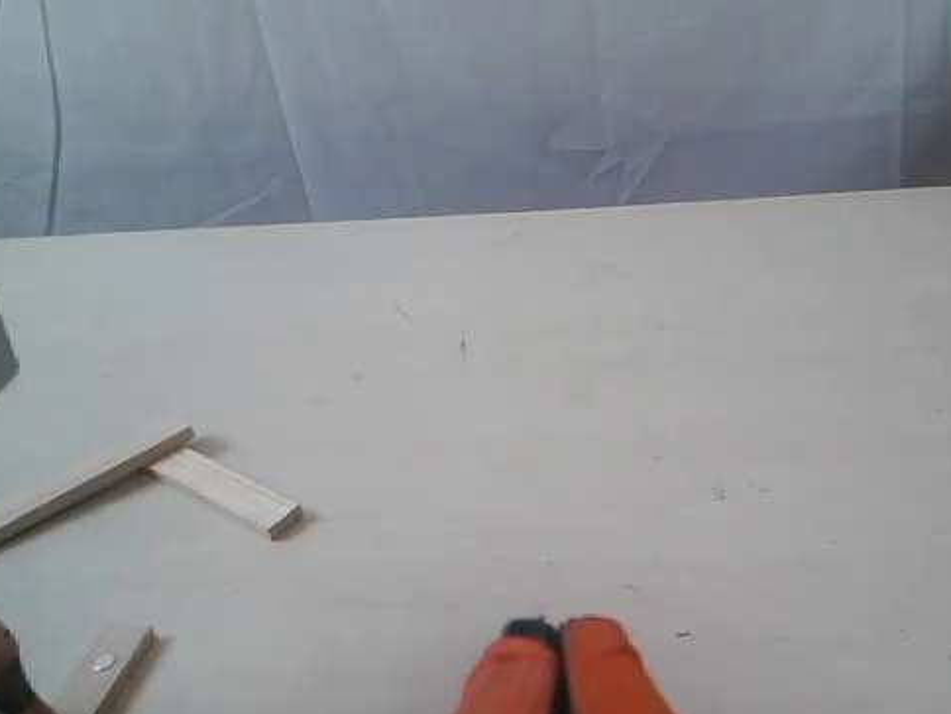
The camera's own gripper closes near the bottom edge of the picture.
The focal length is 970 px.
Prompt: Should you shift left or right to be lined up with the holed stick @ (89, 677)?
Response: left

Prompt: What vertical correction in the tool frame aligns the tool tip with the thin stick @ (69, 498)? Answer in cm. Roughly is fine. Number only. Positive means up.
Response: -10

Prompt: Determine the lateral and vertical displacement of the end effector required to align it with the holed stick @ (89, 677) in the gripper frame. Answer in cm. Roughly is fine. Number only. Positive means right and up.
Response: -17, -13

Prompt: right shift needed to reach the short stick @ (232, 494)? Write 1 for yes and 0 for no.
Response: 0

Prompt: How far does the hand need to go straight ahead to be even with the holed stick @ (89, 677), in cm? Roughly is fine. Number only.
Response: 20

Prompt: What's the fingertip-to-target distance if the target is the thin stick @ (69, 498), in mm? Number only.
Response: 378

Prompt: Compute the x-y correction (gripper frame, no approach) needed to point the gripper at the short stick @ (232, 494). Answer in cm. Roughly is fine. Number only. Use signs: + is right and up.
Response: -14, -10

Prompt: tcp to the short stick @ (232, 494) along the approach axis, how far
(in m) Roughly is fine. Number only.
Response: 0.29

